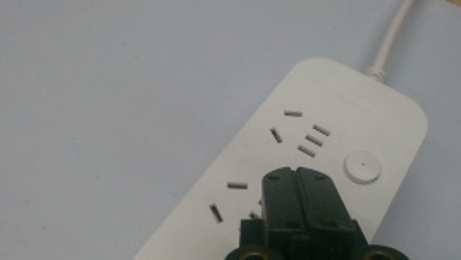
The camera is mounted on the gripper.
Q: What's the range from the camera to the power strip at (334, 124), in inches?
A: Approximately 6.4 inches.
Q: camera to the round button at (363, 166) distance pls
Report lengths in inches.
A: Roughly 5.9 inches from the viewpoint.
Q: Quick one: is the round button at (363, 166) under 1 inch wide? Return a boolean.
A: true
Q: Length of the straight line joining the power strip at (334, 124) and the round button at (363, 166), in inches?
A: 0.9 inches
